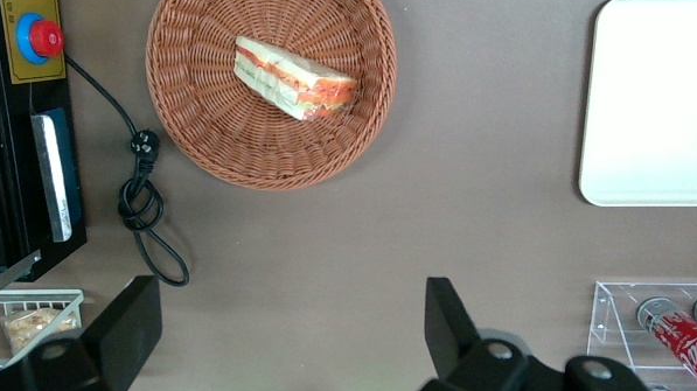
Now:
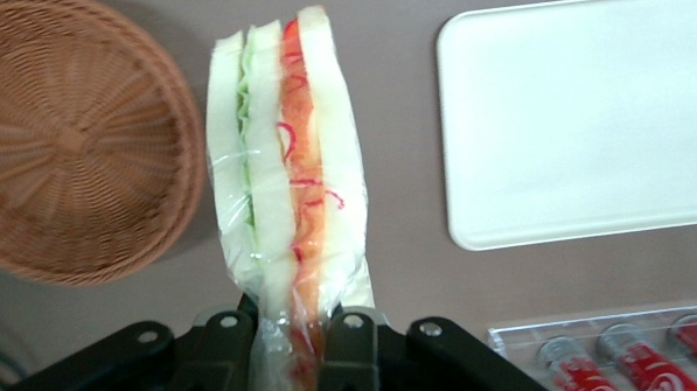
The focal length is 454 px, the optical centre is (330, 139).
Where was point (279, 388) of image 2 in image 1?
moved
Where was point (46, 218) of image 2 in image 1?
[235, 132]
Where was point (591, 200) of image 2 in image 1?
out of view
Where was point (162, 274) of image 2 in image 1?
[320, 196]
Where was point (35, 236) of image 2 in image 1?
[227, 145]
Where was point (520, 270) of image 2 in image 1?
[632, 230]
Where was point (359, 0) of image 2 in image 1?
out of view
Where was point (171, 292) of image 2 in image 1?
[324, 212]
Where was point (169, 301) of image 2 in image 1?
[321, 221]
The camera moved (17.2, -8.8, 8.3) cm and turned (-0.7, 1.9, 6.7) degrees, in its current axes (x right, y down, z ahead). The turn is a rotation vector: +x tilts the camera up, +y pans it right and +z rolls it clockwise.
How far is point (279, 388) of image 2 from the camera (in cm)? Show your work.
In image 1: it moved, so can't triangulate
Estimated depth ≈ 11.4 cm
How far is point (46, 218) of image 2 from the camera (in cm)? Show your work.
In image 1: (235, 132)
Lens distortion: small
With the camera's turn undone = (235, 132) rotated by (0.7, -1.9, -6.7) degrees = (219, 138)
Shift in x = 219 − 46 = 173 px
Pixels from centre = 219 − 330 = -111 px
Depth = (focal length × move right − pixels from centre × move ahead) / shift = (454 × 17.2 − (-111) × 8.3) / 173 = (7808.8 − (-921.3)) / 173 = 8730.1 / 173 = 50.5 cm
